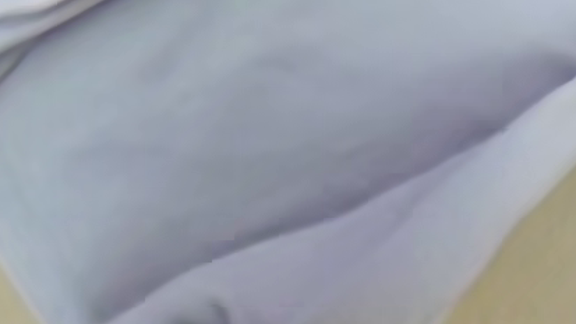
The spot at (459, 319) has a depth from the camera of 219 mm.
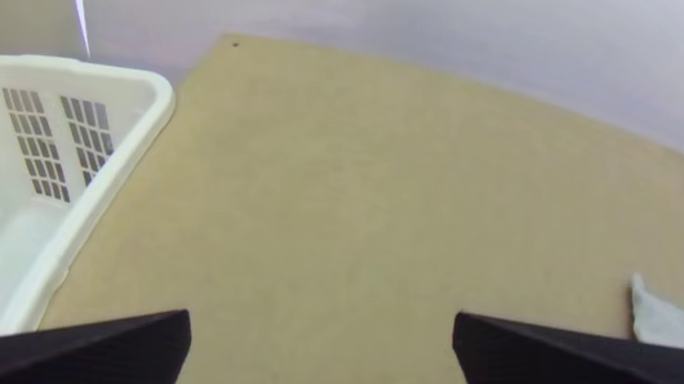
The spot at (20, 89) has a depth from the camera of 457 mm.
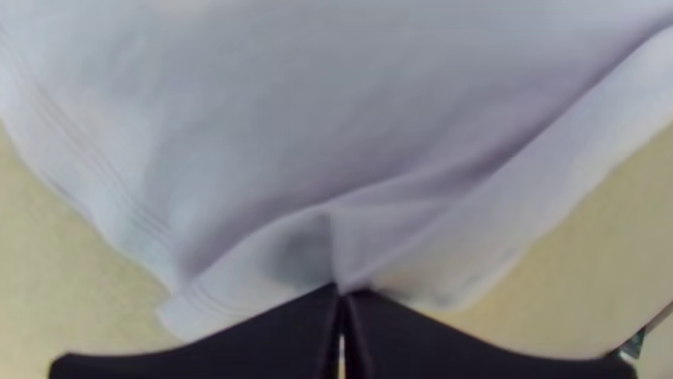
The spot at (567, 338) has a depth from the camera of 212 mm.
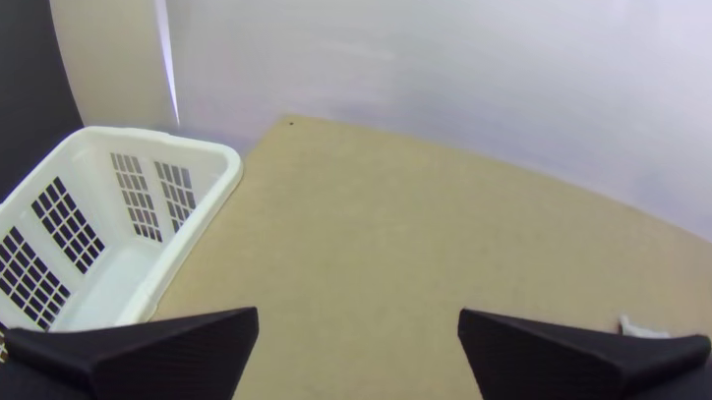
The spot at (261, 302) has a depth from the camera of 281 mm.
